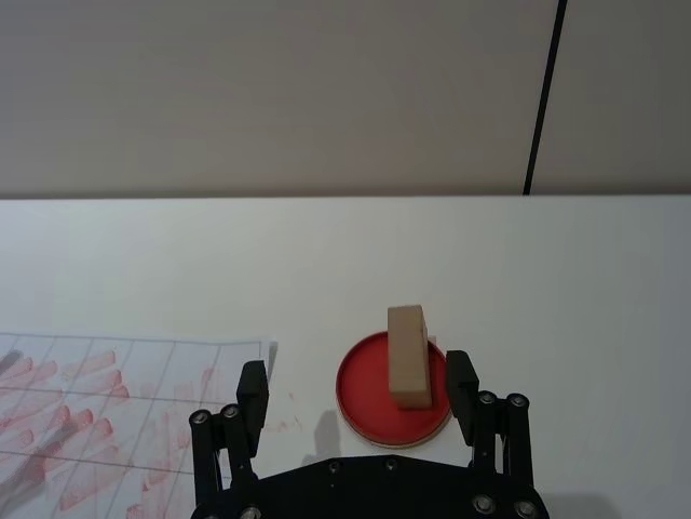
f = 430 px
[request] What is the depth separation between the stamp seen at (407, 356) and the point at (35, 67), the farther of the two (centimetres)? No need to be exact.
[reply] about 10 cm
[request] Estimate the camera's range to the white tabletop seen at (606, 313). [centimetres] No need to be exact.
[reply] about 27 cm
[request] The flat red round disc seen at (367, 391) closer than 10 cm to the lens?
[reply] no
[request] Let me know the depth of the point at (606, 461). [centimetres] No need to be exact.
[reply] about 22 cm
